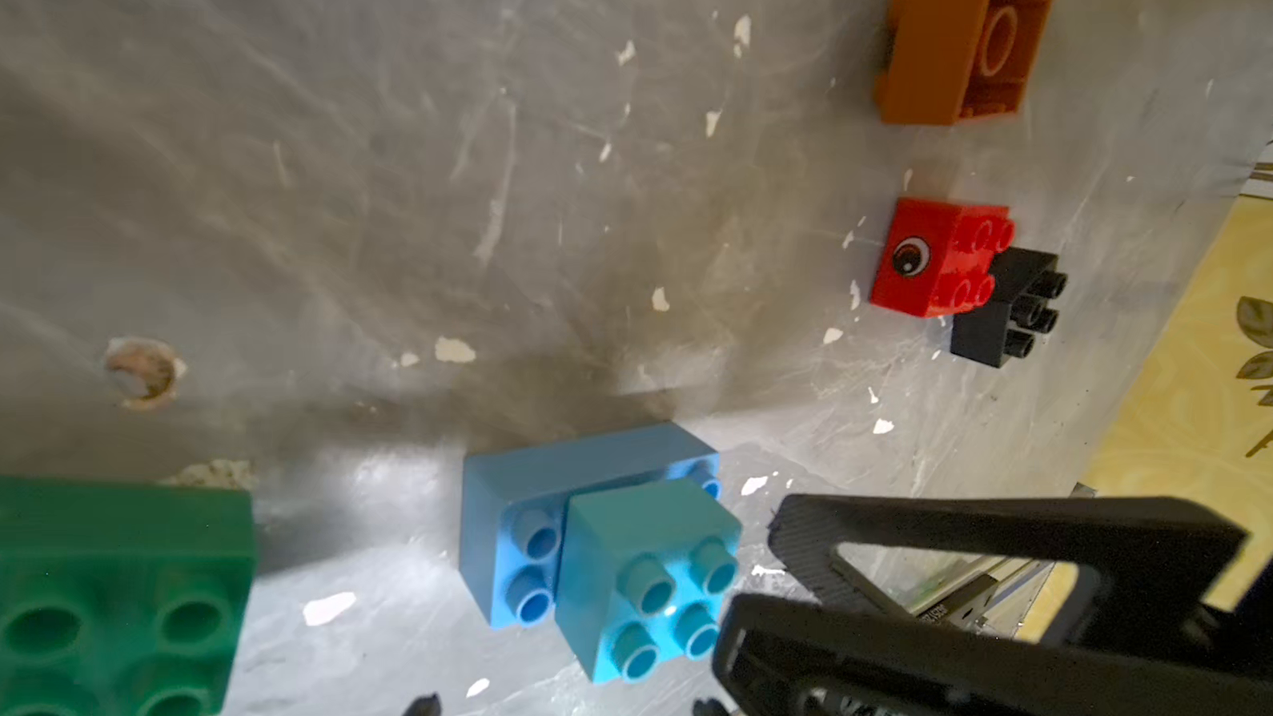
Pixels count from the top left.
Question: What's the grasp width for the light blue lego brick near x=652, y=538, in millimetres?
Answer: 35

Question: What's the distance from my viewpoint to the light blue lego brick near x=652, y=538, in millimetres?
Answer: 107

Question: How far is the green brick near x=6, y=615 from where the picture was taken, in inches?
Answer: 2.7

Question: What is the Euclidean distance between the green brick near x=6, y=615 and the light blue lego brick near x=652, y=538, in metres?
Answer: 0.097

